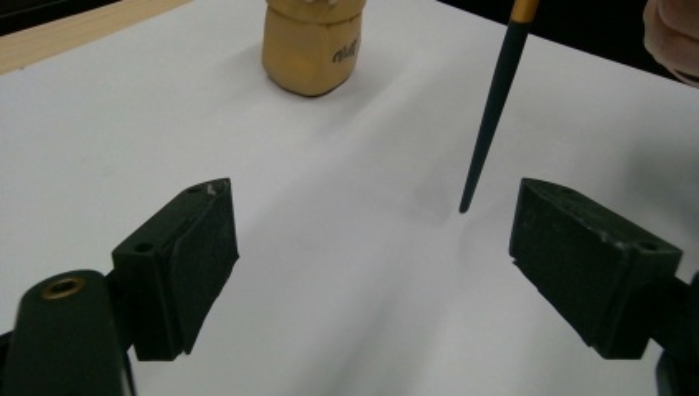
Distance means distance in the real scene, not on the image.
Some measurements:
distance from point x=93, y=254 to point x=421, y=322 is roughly 6.8 inches
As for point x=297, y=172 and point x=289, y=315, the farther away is point x=297, y=172.
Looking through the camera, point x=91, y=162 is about 8.8 inches away.
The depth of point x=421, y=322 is 7.2 inches.
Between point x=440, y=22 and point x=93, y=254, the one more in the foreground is point x=93, y=254.
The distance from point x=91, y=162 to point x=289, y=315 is 6.4 inches.
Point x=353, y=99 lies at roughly 11.7 inches from the camera.
